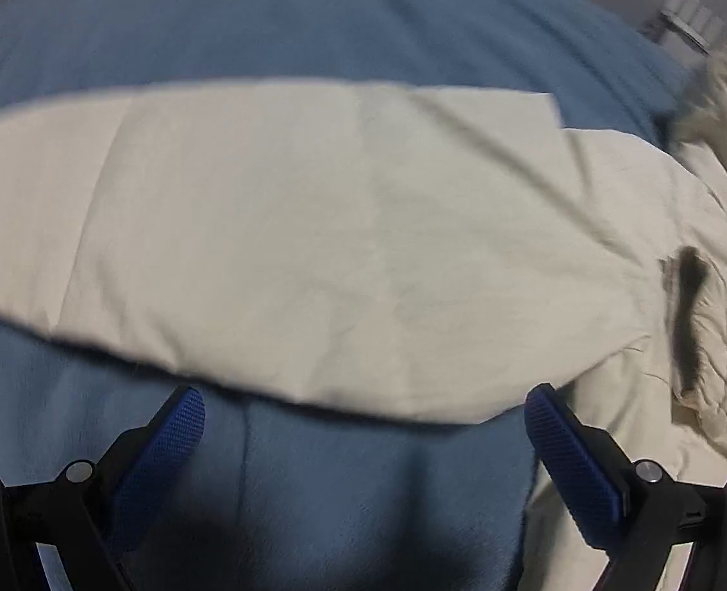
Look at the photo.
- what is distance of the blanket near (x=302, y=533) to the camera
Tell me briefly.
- Estimated at 13.1 centimeters.
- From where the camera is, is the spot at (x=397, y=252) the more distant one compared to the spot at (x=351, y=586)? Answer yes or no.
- Yes
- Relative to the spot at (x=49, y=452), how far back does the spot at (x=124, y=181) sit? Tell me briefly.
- Roughly 5.1 centimeters.
